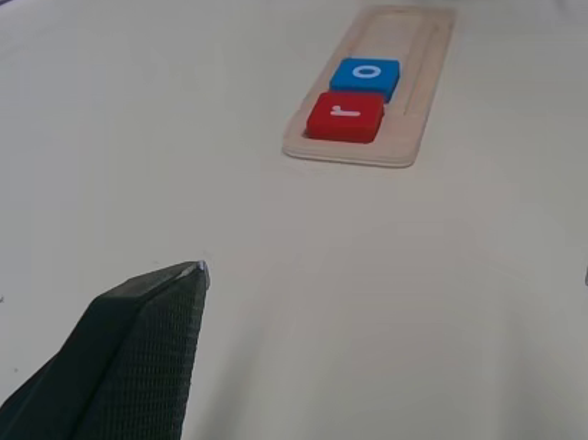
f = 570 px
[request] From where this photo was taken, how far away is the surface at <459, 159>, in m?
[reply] 0.232 m.
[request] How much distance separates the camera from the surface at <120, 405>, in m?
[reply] 0.069 m.
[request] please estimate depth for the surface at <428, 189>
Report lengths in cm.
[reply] 21.9 cm.
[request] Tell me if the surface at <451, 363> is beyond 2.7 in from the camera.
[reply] Yes.
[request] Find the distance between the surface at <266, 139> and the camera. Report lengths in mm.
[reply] 256 mm.
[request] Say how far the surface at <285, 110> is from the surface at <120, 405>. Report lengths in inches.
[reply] 8.5 in.
